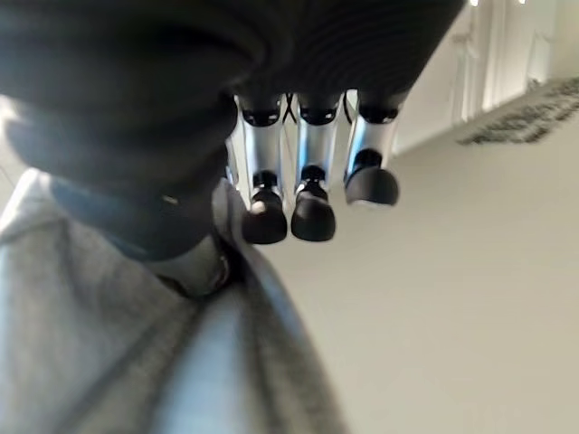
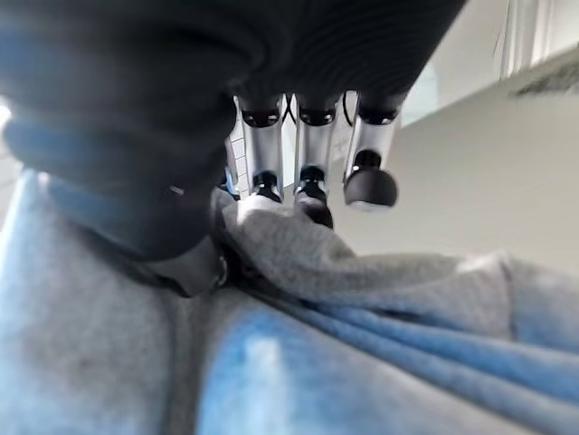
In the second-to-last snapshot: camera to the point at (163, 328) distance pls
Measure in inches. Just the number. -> 3.4
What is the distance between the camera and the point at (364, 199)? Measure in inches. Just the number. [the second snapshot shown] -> 4.4
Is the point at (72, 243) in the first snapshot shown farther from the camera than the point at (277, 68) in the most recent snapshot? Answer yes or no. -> yes
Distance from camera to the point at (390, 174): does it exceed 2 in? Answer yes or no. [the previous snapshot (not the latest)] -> yes
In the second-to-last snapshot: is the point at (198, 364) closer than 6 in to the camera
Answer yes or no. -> yes
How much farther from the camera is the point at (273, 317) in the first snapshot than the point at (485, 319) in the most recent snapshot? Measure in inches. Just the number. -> 1.1
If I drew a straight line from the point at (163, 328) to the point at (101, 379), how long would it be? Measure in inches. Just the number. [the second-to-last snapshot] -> 0.8
